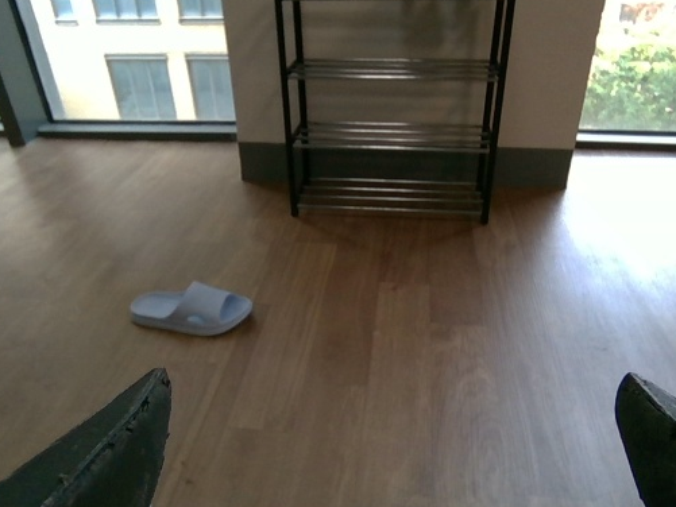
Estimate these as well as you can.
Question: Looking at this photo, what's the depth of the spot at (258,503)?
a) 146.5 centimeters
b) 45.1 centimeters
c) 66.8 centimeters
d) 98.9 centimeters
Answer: c) 66.8 centimeters

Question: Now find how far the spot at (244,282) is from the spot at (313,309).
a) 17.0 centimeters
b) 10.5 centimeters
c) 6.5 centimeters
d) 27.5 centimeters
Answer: a) 17.0 centimeters

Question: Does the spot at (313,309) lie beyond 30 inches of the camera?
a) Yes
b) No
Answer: a) Yes

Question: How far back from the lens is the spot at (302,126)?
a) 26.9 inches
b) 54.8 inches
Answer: b) 54.8 inches

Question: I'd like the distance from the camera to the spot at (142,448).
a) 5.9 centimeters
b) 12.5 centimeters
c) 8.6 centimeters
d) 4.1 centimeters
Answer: c) 8.6 centimeters

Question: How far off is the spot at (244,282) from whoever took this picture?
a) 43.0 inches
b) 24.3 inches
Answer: a) 43.0 inches

